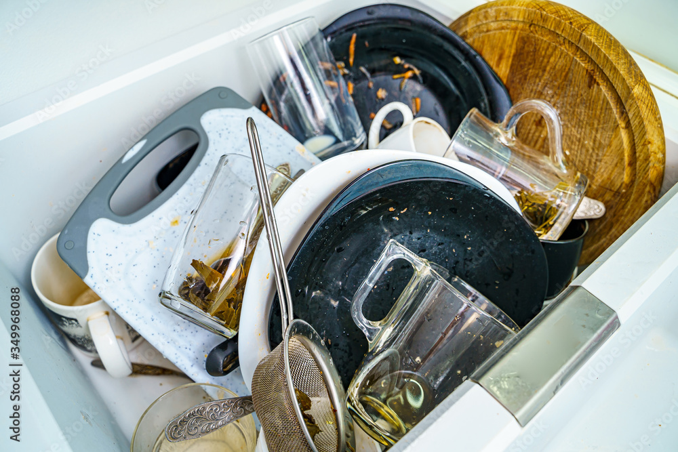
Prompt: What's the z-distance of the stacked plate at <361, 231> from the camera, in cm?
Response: That's 38.9 centimetres.

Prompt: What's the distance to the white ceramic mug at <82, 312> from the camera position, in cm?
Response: The camera is 43.1 centimetres from the white ceramic mug at <82, 312>.

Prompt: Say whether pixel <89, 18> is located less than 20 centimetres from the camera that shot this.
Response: No

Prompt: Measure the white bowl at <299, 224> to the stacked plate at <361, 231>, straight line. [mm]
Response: My estimate is 43 millimetres.

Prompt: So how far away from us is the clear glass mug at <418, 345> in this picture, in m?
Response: Roughly 0.376 metres.

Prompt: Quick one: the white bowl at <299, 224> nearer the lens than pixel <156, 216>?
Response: Yes

